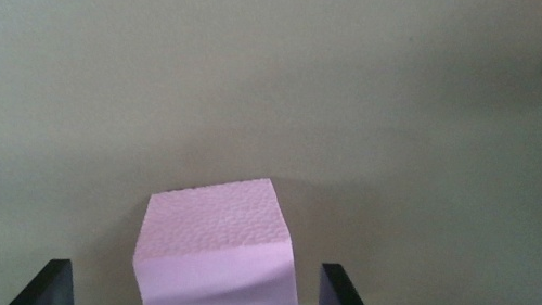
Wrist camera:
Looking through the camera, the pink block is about 154 mm away.
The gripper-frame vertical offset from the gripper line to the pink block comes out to 13 mm up.
